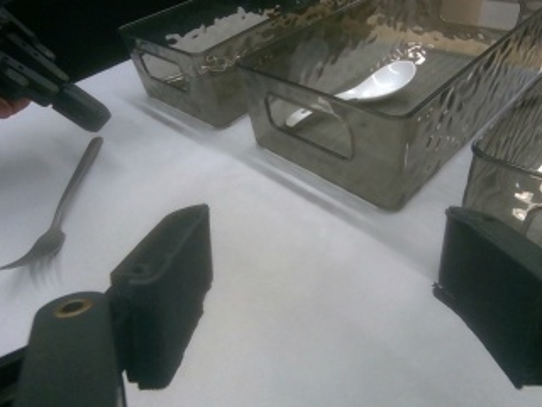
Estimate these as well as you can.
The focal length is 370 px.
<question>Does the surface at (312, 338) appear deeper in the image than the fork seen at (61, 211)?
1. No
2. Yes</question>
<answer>1. No</answer>
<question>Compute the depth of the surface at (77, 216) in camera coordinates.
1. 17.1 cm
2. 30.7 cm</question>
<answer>2. 30.7 cm</answer>
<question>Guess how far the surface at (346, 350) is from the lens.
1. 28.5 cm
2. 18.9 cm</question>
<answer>2. 18.9 cm</answer>
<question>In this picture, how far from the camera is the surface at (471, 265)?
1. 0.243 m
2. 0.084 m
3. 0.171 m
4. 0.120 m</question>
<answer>2. 0.084 m</answer>
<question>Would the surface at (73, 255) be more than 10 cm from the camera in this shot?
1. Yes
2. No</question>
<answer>1. Yes</answer>
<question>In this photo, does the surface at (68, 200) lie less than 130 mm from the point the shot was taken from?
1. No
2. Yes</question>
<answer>1. No</answer>
